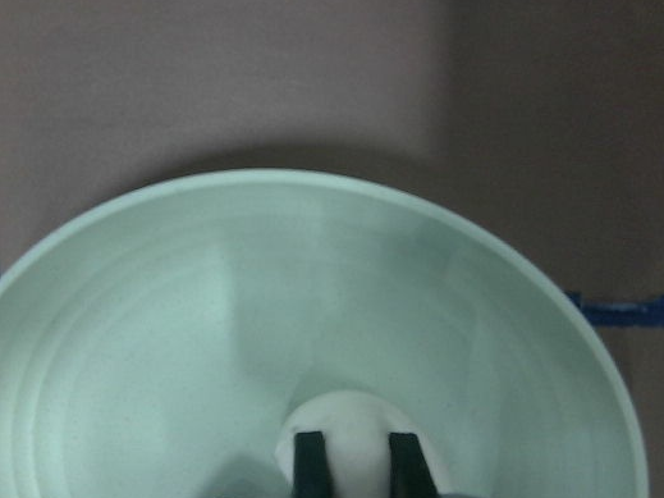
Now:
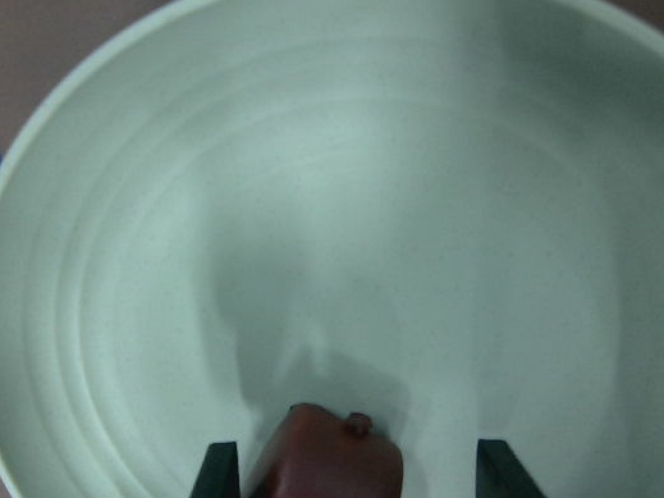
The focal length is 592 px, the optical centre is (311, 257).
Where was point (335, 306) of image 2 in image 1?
[269, 419]
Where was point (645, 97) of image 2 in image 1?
[536, 308]
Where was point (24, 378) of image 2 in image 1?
out of view
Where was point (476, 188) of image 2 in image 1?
[401, 343]
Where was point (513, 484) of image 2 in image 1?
on the gripper
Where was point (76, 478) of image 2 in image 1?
out of view
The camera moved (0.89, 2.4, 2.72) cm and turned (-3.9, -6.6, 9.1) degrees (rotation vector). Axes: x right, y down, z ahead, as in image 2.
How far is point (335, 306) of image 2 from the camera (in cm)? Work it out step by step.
In image 1: (269, 419)
Lens distortion: small
Without the rotation = (269, 419) rotated by (3.9, 6.6, -9.1) degrees = (360, 376)
Parallax in y = 376 − 306 = 70 px
Pixels from centre = 376 − 257 = 119 px
Depth = (focal length × move down − pixels from centre × move ahead) / parallax = (592 × 2.4 − 119 × 2.72) / 70 = (1420.8 − 323.68) / 70 = 1097.12 / 70 = 15.7 cm
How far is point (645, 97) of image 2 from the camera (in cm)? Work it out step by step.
In image 1: (536, 308)
Lens distortion: small
Without the rotation = (536, 308) rotated by (3.9, 6.6, -9.1) degrees = (620, 226)
Parallax in y = 226 − 97 = 129 px
Pixels from centre = 226 − 257 = -31 px
Depth = (focal length × move down − pixels from centre × move ahead) / parallax = (592 × 2.4 − (-31) × 2.72) / 129 = (1420.8 − (-84.32)) / 129 = 1505.12 / 129 = 11.7 cm
